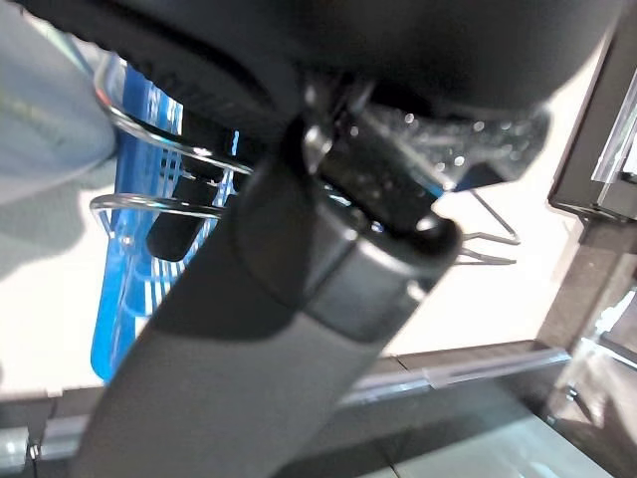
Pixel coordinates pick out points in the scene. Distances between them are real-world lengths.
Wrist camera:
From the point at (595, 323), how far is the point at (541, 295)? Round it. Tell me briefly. Around 22cm, point to point.
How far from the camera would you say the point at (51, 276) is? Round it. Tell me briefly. About 48cm.
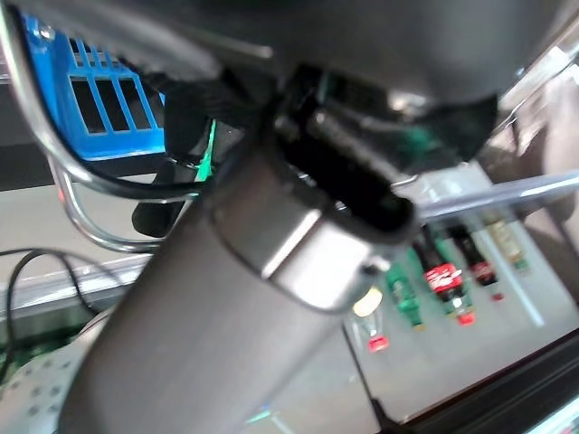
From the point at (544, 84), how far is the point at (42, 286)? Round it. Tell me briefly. Around 158cm, point to point.
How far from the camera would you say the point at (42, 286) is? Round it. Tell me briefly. About 39cm.
